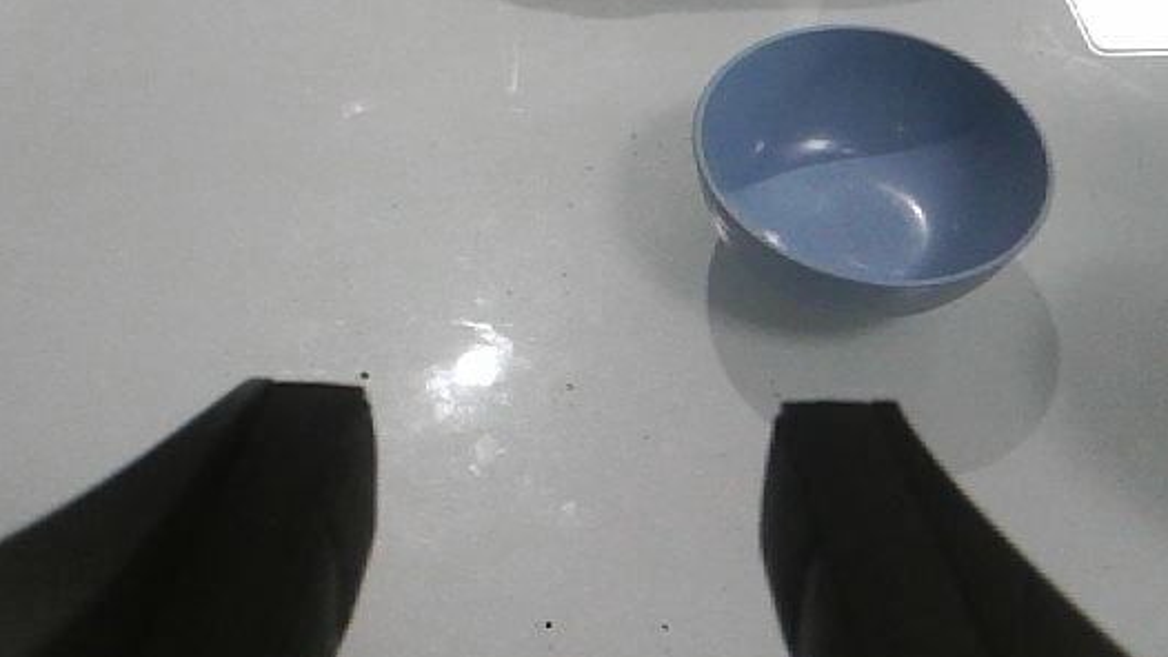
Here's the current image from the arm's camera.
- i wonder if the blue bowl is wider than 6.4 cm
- Yes.
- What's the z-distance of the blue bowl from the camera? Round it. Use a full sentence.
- The depth at the blue bowl is 47 cm.
